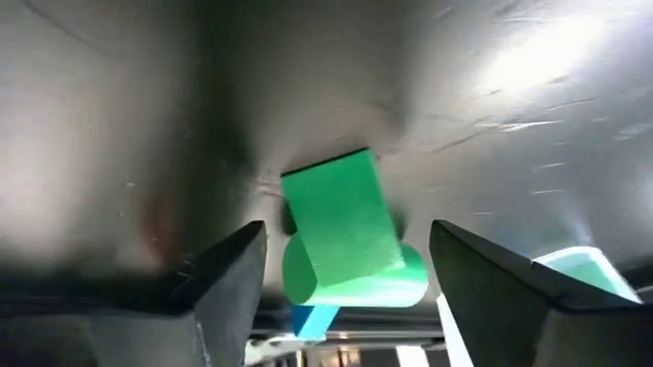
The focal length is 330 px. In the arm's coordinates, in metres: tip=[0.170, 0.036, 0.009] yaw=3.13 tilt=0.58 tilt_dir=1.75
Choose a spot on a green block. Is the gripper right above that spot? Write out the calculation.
Green block: at (347, 240)
Where the gripper would land: (357, 237)
Gap right in the image ≈ -0.003 m
Gap up in the image ≈ 0.001 m
Image right, in the arm's axes = (cos(yaw), sin(yaw)) = (cos(3.13), sin(3.13)) = (-1.000, 0.012)
Image up, in the arm's axes = (-sin(yaw), cos(yaw)) = (-0.012, -1.000)
Move = gap right × image right + gap up × image up = -0.003 × (-1.000, 0.012) + 0.001 × (-0.012, -1.000) = (0.003, -0.001) m
Target = tip + move = (0.170, 0.036) + (0.003, -0.001) = (0.173, 0.035) m
Length of the move = √(0.003² + (-0.001)²) = 0.003 m
Lined up (within 0.02 m)? 0.003 < 0.02, so yes
